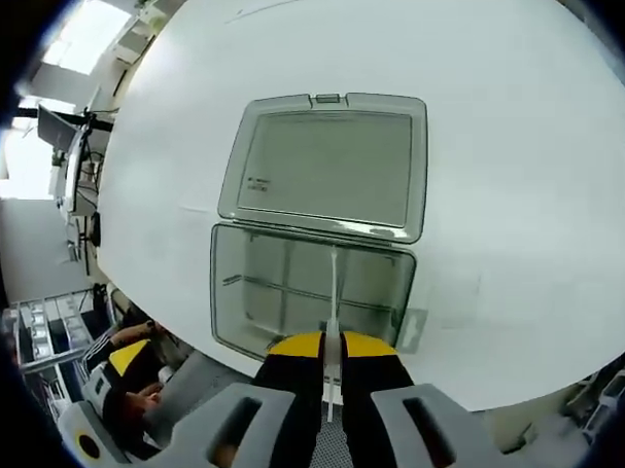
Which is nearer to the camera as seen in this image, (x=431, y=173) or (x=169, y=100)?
(x=431, y=173)

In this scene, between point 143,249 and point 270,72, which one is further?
point 143,249

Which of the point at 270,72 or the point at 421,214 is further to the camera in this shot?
the point at 270,72

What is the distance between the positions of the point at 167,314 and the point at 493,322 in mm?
436

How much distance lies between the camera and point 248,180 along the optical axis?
183 mm

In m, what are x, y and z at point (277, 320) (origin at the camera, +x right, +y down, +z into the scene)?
(-0.037, 0.089, 0.210)

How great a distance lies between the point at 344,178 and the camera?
0.539 feet

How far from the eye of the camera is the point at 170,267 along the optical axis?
10.45 inches

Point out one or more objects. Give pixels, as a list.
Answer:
- white table (514, 191)
- thin white divider (334, 284)
- clear plastic box (248, 284)

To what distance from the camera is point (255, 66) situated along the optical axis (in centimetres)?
21.4

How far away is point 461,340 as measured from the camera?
153 mm

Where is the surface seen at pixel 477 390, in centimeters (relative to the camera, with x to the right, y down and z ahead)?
(18.4, 18.0, 14.2)

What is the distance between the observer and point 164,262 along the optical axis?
0.271 metres

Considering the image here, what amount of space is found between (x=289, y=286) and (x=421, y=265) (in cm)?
12.2

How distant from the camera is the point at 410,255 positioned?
0.129 m

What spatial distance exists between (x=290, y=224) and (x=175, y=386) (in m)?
0.284

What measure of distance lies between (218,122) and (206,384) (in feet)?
1.161

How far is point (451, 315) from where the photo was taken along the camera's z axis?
0.158 meters
